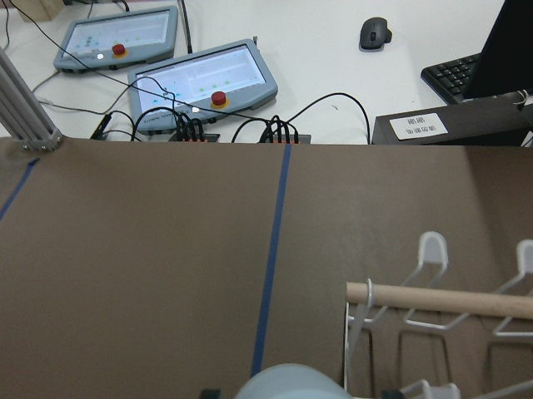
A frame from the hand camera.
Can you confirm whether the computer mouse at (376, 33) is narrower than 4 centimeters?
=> No
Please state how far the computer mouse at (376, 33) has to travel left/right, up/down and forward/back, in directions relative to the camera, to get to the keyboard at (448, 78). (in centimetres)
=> Right 11.5 centimeters, down 13.3 centimeters, back 10.0 centimeters
